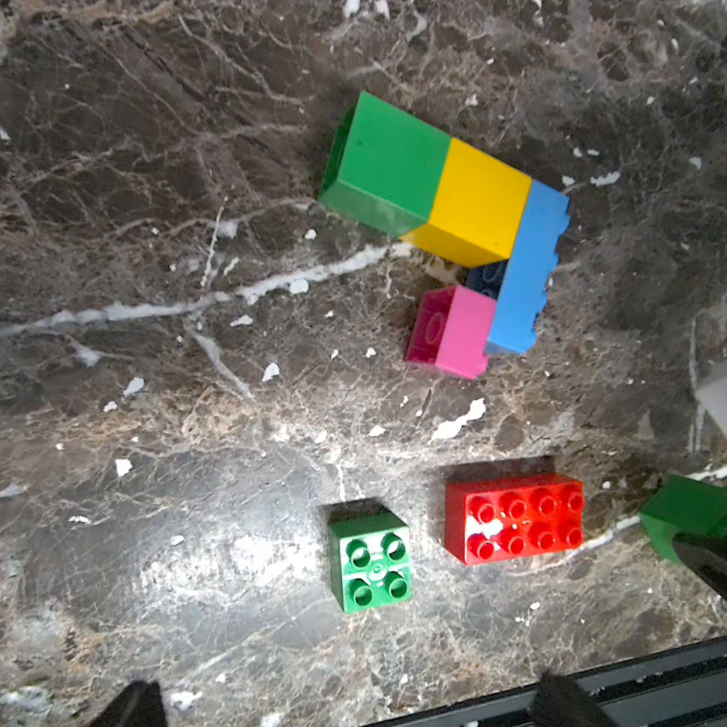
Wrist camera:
Considering the green lego brick near (386, 156) and the studs-up green brick near (366, 541), the object farther from the gripper's fingertips is the green lego brick.
Horizontally in the image, the green lego brick near (386, 156) is, relative to the blue brick near (546, 209), to the left.
The way the studs-up green brick near (366, 541) must go, vertically in the frame, to land at the blue brick near (546, 209) is up.
